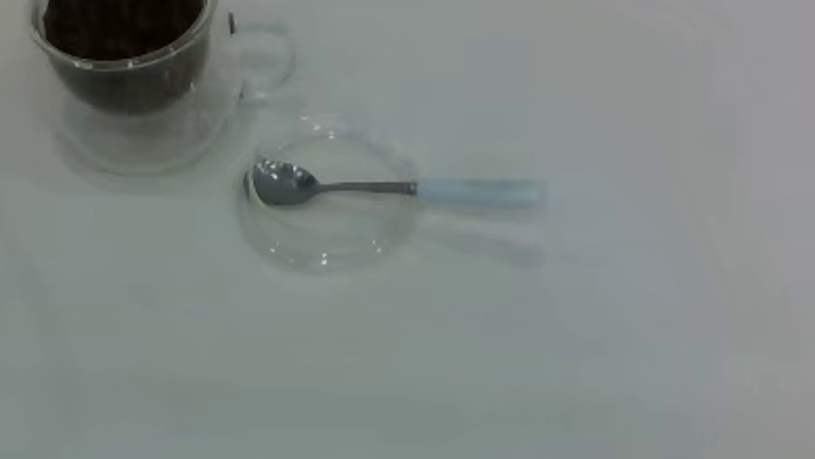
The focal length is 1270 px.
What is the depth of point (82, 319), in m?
0.58
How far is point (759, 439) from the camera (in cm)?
52.4
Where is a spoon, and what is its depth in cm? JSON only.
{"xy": [283, 185], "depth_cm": 60.8}
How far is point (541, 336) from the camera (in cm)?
55.6
